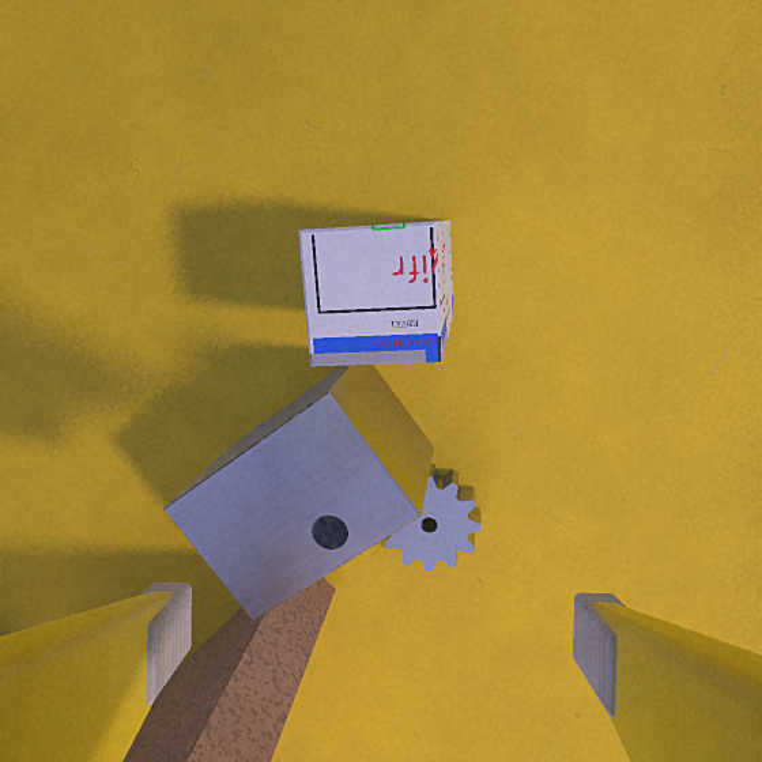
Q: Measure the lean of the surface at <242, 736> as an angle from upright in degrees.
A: Around 0°
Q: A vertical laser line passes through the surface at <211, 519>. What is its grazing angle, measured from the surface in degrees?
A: Around 90°
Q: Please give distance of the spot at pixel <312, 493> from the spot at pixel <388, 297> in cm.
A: Around 7.7 cm
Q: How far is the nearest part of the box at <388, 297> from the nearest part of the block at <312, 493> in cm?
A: Around 1.4 cm
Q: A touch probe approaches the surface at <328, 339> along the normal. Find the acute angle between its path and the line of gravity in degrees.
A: Around 0°
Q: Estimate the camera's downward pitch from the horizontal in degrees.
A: Around 75°
